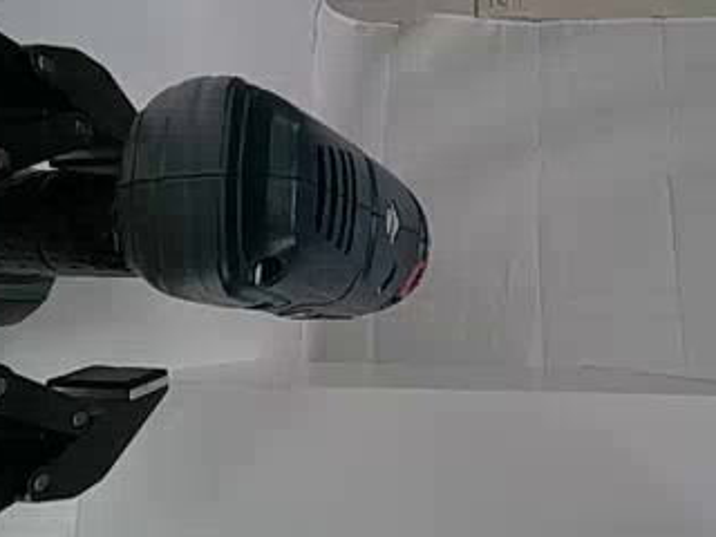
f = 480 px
Of point (636, 397) and point (685, 88), the more distant from the viewpoint is point (685, 88).
From the viewpoint of this photo, point (614, 189) is 85.0 centimeters away.
Point (106, 43) has a depth from the camera of 28.7 centimeters.
